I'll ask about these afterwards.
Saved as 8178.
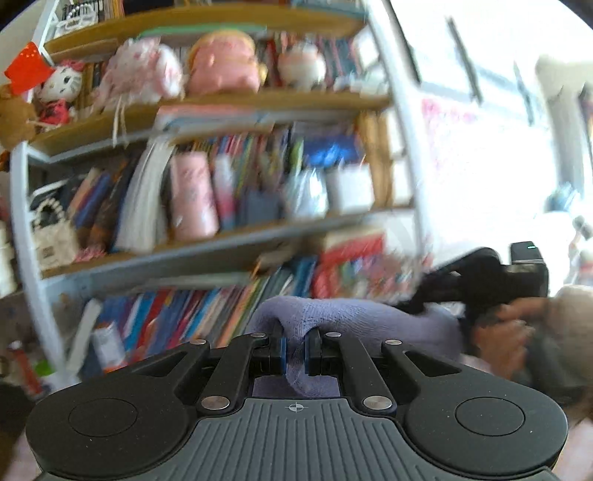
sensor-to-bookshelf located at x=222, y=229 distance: 0.558 m
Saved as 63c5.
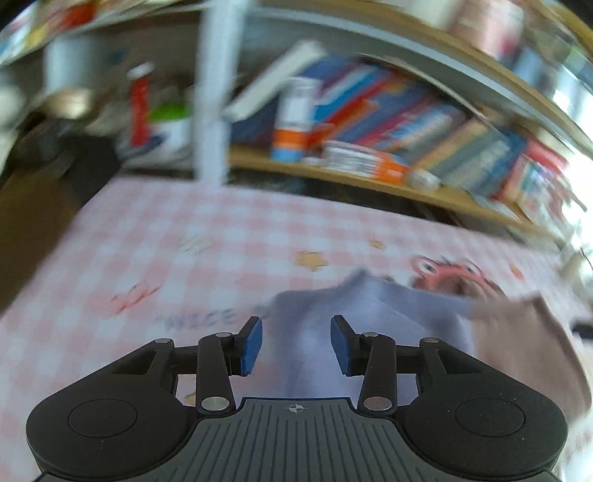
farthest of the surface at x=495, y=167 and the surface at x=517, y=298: the surface at x=495, y=167
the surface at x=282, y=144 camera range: 0.425 m
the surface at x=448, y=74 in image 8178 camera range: 1.033 m
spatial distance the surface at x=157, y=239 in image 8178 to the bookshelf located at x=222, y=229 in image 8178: 0.137 m
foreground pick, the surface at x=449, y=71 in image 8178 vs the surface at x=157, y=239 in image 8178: the surface at x=157, y=239 in image 8178
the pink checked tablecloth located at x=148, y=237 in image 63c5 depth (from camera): 0.310 m
